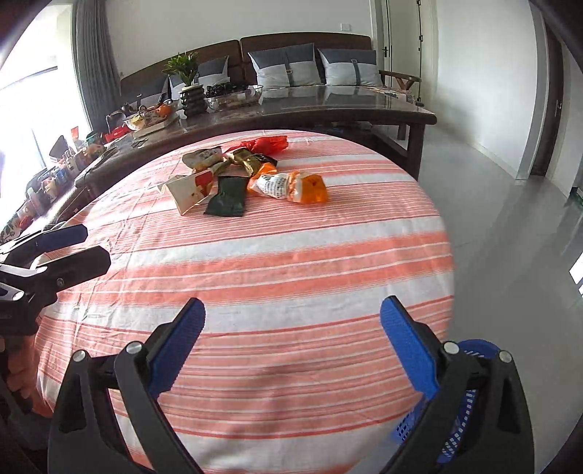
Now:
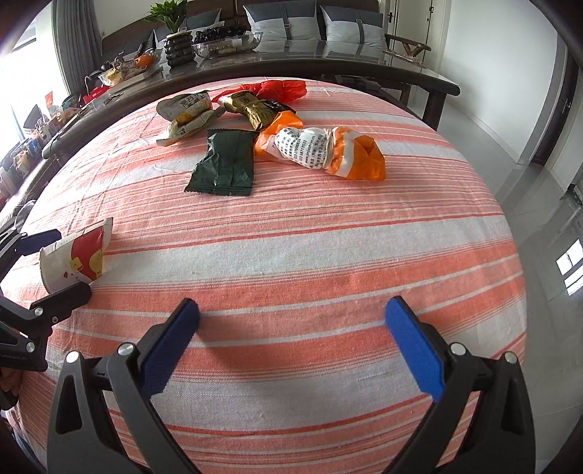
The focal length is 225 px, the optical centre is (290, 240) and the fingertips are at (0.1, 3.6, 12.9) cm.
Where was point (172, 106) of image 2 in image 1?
[193, 158]
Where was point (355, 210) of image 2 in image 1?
[304, 221]
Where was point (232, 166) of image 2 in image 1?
[232, 199]
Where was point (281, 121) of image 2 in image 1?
[263, 170]
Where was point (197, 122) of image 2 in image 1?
[210, 170]
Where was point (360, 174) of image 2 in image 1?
[309, 199]
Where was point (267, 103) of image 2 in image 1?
[258, 156]
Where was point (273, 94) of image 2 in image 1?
[263, 148]
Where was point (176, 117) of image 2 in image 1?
[195, 166]
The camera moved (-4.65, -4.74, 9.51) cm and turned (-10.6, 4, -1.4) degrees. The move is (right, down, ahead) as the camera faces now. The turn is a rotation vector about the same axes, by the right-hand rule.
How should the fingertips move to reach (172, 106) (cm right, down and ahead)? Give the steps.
Same point in image 1: (193, 158)
Lens distortion: too large to triangulate
Estimated depth ≈ 20.0 cm
Right of the camera ≈ -13.8 cm
Down from the camera ≈ -15.6 cm
From the fingertips = (right, down, depth) - fingertips = (-13.8, -15.6, 20.0) - (0.1, 3.6, 12.9) = (-13.9, -19.2, 7.1) cm
Is that point where the fingertips would close? no
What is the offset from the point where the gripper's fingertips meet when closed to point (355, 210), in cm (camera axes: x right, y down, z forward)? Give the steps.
Same point in image 1: (304, 221)
Lens distortion: small
Without the rotation = (304, 221) rotated by (10.6, -4, 1.4) degrees = (289, 178)
Parallax in x = 289 - 355 = -66 px
Pixels from centre = 289 - 290 = -1 px
Depth = (focal length * move right - pixels from centre * move ahead) / parallax = (225 * (-4.65) - (-1) * 9.51) / (-66) = (-1046.25 - (-9.51)) / (-66) = -1036.74 / (-66) = 15.7 cm
Right of the camera ≈ 4.7 cm
Down from the camera ≈ -2.2 cm
From the fingertips = (right, down, depth) - fingertips = (4.7, -2.2, 15.7) - (0.1, 3.6, 12.9) = (4.6, -5.8, 2.8) cm
Is that point where the fingertips would close? no
